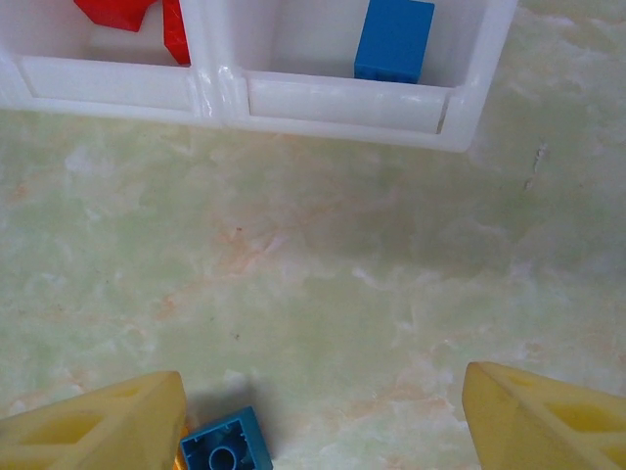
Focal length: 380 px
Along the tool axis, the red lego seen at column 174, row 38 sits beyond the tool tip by 6.6 in.
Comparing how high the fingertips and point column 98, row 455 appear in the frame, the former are higher.
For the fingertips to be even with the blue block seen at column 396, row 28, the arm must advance 5.5 in.
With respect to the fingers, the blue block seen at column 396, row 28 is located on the right.
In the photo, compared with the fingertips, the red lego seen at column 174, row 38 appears higher.
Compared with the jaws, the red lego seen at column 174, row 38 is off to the left.
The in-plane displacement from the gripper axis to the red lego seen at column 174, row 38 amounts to 3.2 in left and 3.3 in up.
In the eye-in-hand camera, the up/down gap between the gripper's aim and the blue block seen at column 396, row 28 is 3.4 in up.
